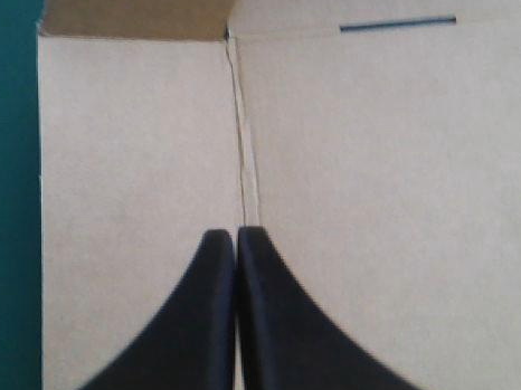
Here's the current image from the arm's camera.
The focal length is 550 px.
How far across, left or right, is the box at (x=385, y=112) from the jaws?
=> Right 8.5 cm.
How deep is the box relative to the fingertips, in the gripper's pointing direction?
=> 18.1 cm.
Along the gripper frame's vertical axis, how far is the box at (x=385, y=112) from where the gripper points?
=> Down 2.8 cm.
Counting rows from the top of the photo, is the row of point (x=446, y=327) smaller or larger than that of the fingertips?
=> Larger.
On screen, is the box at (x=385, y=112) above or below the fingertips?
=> Above.
